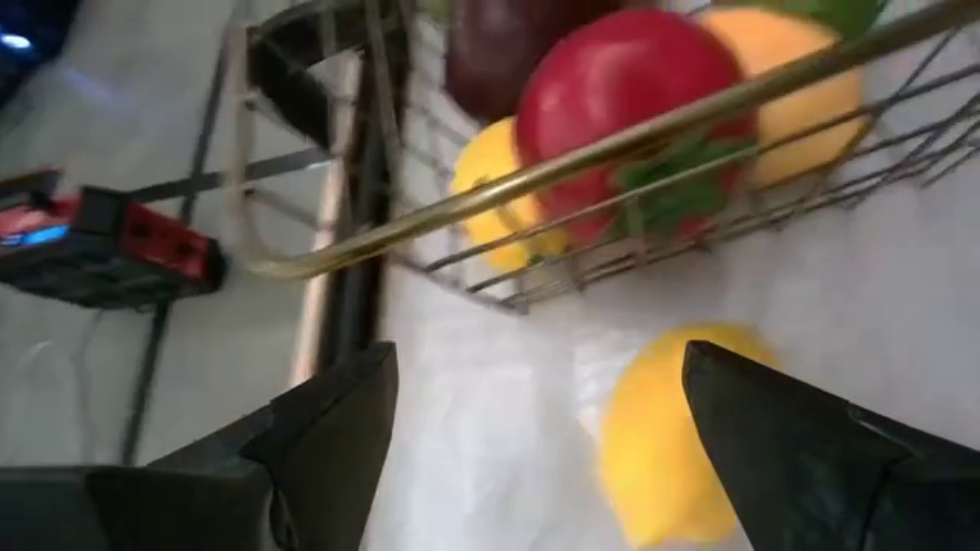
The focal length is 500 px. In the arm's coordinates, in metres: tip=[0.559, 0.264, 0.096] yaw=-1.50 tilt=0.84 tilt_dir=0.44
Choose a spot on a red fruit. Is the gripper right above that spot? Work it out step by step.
Red fruit: pixel (628, 92)
Going straight down, the gripper lands at: (608, 420)
Gap right in the image ≈ 0.026 m
Gap up in the image ≈ 0.062 m
Image right, in the arm's axes = (cos(yaw), sin(yaw)) = (cos(-1.50), sin(-1.50)) = (0.071, -0.997)
Image up, in the arm's axes = (-sin(yaw), cos(yaw)) = (0.997, 0.071)
Move = gap right × image right + gap up × image up = 0.026 × (0.071, -0.997) + 0.062 × (0.997, 0.071) = (0.064, -0.022) m
Target = tip + move = (0.559, 0.264) + (0.064, -0.022) = (0.623, 0.242) m
Length of the move = √(0.064² + (-0.022)²) = 0.068 m
Lined up (within 0.02 m)? 0.068 ≥ 0.02, so no
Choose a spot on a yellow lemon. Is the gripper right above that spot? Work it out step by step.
Yellow lemon: pixel (672, 436)
Going straight down, the gripper lands at: (608, 420)
Gap right in the image ≈ 0.023 m
Gap up in the image ≈ -0.012 m
Image right, in the arm's axes = (cos(yaw), sin(yaw)) = (cos(-1.50), sin(-1.50)) = (0.071, -0.997)
Image up, in the arm's axes = (-sin(yaw), cos(yaw)) = (0.997, 0.071)
Move = gap right × image right + gap up × image up = 0.023 × (0.071, -0.997) + (-0.012) × (0.997, 0.071) = (-0.010, -0.024) m
Target = tip + move = (0.559, 0.264) + (-0.010, -0.024) = (0.549, 0.240) m
Length of the move = √((-0.010)² + (-0.024)²) = 0.026 m
Lined up (within 0.02 m)? 0.026 ≥ 0.02, so no
